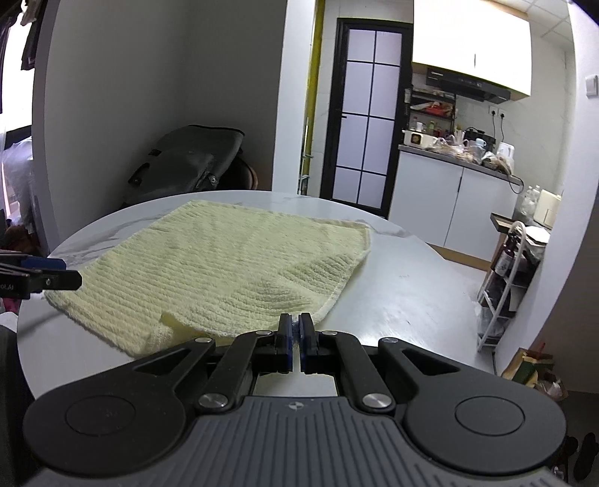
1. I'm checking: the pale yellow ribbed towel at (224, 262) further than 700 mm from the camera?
No.
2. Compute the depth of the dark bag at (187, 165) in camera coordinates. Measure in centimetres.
Around 81.9 cm.
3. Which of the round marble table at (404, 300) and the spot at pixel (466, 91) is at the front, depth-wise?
The round marble table at (404, 300).
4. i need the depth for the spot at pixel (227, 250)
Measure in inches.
Around 13.2 in.
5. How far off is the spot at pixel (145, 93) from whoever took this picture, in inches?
Around 32.3 in.
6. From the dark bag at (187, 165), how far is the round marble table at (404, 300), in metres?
Around 0.790 m.
